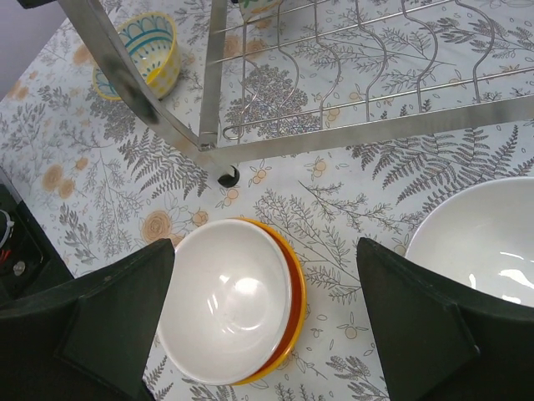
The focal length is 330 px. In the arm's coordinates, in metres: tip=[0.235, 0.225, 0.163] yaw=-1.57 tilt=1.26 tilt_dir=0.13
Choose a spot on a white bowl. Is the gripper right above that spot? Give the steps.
White bowl: at (225, 313)
Where the gripper would land: (330, 284)
Error right in the picture ≈ -0.086 m
Error up in the picture ≈ -0.024 m
Picture right, in the arm's axes = (cos(yaw), sin(yaw)) = (cos(-1.57), sin(-1.57)) = (0.001, -1.000)
Picture up, in the arm's axes = (-sin(yaw), cos(yaw)) = (1.000, 0.001)
Move = error right × picture right + error up × picture up = -0.086 × (0.001, -1.000) + (-0.024) × (1.000, 0.001) = (-0.024, 0.086) m
Goal = tip + move = (0.235, 0.225) + (-0.024, 0.086) = (0.211, 0.311) m
Distance to move = √((-0.024)² + 0.086²) = 0.089 m
Lined up (within 0.02 m)? 0.089 ≥ 0.02, so no
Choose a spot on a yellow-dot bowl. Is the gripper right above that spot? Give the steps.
Yellow-dot bowl: at (147, 35)
Where the gripper would land: (330, 284)
Error right in the picture ≈ -0.204 m
Error up in the picture ≈ 0.314 m
Picture right, in the arm's axes = (cos(yaw), sin(yaw)) = (cos(-1.57), sin(-1.57)) = (0.001, -1.000)
Picture up, in the arm's axes = (-sin(yaw), cos(yaw)) = (1.000, 0.001)
Move = error right × picture right + error up × picture up = -0.204 × (0.001, -1.000) + 0.314 × (1.000, 0.001) = (0.314, 0.204) m
Goal = tip + move = (0.235, 0.225) + (0.314, 0.204) = (0.549, 0.429) m
Distance to move = √(0.314² + 0.204²) = 0.374 m
Lined up (within 0.02 m)? 0.374 ≥ 0.02, so no
